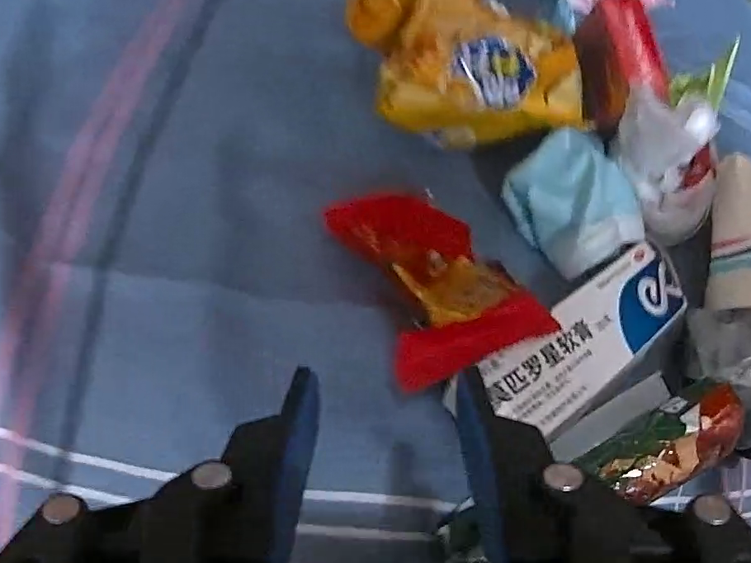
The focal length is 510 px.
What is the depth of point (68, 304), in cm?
18.6
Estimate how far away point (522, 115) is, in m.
0.230
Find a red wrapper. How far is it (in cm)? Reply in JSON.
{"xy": [476, 310], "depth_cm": 18.9}
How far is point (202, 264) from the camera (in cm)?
20.8
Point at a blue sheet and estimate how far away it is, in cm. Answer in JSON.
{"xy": [40, 251], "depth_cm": 19.1}
